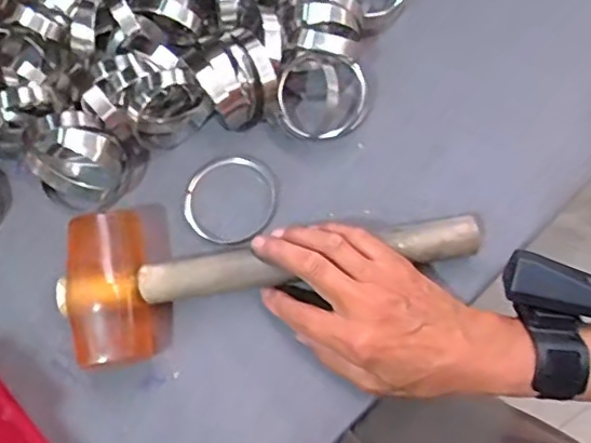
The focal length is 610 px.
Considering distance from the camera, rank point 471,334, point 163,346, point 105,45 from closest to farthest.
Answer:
point 471,334 < point 163,346 < point 105,45

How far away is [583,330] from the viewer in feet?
1.368

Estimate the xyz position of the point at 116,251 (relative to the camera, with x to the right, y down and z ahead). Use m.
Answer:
(-0.129, 0.021, 0.437)

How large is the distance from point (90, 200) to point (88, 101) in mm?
91

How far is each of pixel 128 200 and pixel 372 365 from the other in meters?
0.239

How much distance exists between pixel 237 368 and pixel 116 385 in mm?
92

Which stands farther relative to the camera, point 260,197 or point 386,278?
point 260,197

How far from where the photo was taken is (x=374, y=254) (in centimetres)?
41.8

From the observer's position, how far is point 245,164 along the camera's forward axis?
492 millimetres

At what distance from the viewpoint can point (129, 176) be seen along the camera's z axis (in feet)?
1.619

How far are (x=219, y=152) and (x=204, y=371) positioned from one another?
0.569 ft

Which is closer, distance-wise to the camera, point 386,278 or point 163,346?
point 386,278

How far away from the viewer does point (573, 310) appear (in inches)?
16.16

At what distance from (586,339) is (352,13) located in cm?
28.6

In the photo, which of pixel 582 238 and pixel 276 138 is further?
pixel 582 238

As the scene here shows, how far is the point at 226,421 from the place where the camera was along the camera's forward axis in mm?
436

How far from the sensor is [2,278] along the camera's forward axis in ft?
1.603

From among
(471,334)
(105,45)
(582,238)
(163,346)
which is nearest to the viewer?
(471,334)

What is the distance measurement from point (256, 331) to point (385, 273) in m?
0.108

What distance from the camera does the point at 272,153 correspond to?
0.492m

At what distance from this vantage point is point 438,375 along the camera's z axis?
1.324ft

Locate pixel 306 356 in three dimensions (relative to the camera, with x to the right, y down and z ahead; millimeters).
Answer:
(8, 98, 446)

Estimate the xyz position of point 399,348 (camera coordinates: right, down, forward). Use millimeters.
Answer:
(67, 82, 397)
